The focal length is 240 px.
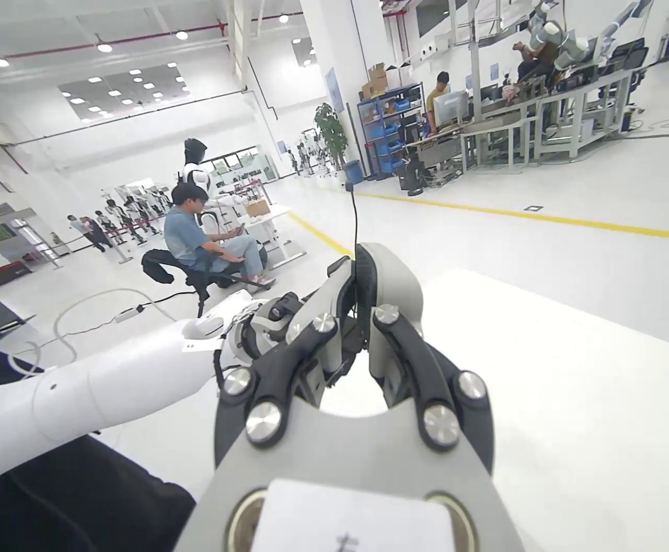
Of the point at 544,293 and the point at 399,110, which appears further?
the point at 399,110

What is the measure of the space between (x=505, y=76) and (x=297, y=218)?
4274 millimetres

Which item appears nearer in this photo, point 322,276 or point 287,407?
point 287,407

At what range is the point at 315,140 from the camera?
6319mm

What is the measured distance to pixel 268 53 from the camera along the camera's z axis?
596.7cm

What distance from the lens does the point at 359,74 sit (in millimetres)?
4857

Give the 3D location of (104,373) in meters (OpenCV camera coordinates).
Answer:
(-0.280, 0.129, 0.261)

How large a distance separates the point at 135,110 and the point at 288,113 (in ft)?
11.216

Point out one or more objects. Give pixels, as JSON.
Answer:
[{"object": "thin black plastic zip tie", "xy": [356, 229]}]

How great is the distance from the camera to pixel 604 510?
25.9 centimetres

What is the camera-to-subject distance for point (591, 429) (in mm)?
324

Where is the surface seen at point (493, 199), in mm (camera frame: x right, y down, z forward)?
(1680, -705, 2801)

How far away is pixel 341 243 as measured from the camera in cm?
302.9

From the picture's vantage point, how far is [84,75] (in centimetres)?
452.4

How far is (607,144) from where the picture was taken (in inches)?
124.10

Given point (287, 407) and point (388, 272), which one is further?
point (388, 272)

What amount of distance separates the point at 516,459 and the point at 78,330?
428.5 cm

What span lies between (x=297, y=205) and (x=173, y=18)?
4478 mm
